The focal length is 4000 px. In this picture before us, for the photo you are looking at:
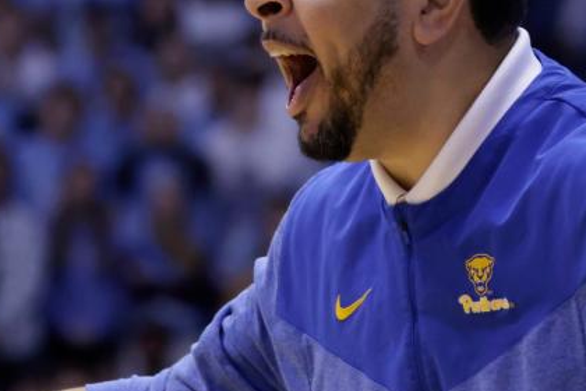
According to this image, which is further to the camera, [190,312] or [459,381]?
[190,312]

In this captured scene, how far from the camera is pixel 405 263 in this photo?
6789 millimetres

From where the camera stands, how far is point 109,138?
21373 millimetres

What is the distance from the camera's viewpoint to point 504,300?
6.35m

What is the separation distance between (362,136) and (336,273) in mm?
397

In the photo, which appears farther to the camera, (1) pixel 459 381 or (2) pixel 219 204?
(2) pixel 219 204

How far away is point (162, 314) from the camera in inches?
780

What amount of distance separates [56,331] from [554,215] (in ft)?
46.3

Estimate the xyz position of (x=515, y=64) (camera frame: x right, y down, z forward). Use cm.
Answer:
(38, -22, 685)

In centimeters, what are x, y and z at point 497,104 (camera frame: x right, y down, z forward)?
(34, -15, 674)

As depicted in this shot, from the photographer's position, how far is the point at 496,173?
260 inches

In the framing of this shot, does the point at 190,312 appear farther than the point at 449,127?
Yes

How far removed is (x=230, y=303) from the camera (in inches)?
308

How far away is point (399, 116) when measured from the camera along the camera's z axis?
6791mm

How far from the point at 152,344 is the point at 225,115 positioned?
2365mm

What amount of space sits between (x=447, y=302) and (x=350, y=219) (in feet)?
2.27

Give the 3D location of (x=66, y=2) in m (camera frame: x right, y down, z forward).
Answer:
(-1.32, -1.12, 23.24)

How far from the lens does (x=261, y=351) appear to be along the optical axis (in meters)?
7.52

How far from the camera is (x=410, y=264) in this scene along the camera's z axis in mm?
6766

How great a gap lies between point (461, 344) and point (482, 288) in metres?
0.10

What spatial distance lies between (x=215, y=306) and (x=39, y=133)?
1822 millimetres
